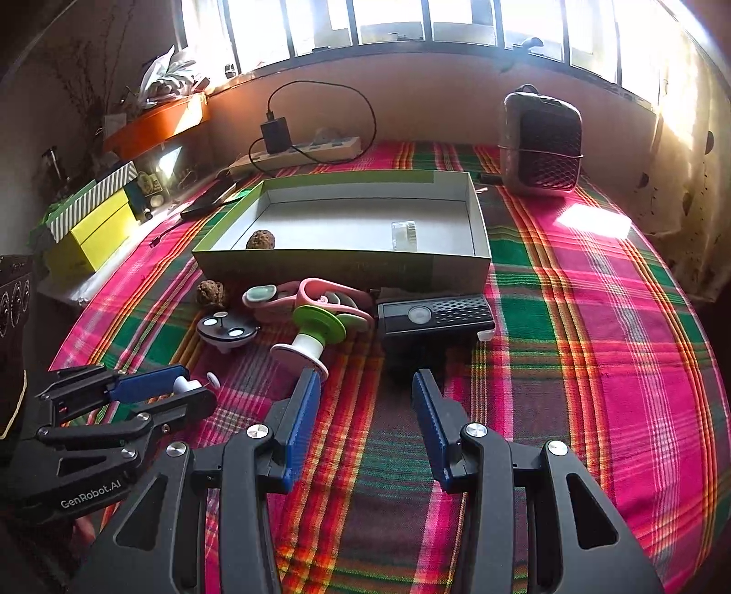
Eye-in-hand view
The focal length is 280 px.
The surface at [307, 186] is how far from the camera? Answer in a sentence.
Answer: The depth of the surface at [307, 186] is 30.2 cm.
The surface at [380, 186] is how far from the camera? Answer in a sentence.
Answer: The depth of the surface at [380, 186] is 28.6 cm.
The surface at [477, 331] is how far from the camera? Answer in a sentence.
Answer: The depth of the surface at [477, 331] is 14.6 cm.
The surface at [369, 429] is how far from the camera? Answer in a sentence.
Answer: The depth of the surface at [369, 429] is 13.4 cm.
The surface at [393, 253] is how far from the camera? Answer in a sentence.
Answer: The depth of the surface at [393, 253] is 17.4 cm.
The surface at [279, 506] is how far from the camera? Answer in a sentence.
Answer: The depth of the surface at [279, 506] is 10.8 cm.
